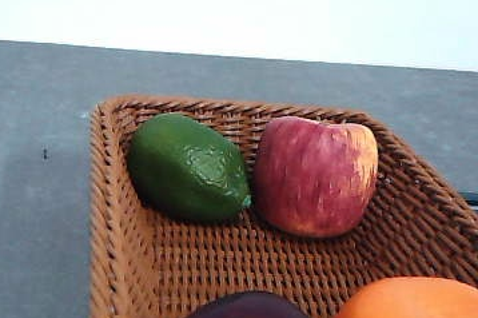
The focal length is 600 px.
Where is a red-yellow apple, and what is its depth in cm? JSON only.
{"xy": [314, 169], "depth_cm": 33.5}
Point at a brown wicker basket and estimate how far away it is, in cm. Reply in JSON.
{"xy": [156, 266], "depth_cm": 33.9}
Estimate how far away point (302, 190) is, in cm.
34.0
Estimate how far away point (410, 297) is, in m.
0.238
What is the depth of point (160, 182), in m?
0.363
